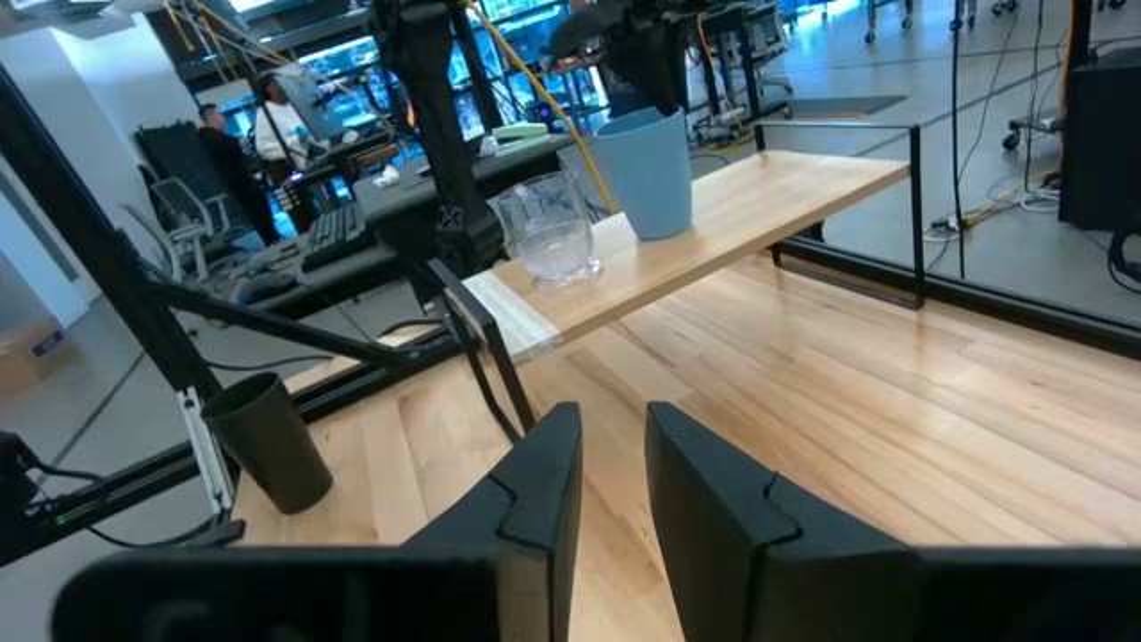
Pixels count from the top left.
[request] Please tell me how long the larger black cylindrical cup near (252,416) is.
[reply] about 14.3 centimeters
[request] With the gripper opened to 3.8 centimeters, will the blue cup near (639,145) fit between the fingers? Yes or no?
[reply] no
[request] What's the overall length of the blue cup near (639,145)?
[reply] about 11.2 centimeters
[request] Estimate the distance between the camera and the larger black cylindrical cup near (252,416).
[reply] about 52.7 centimeters
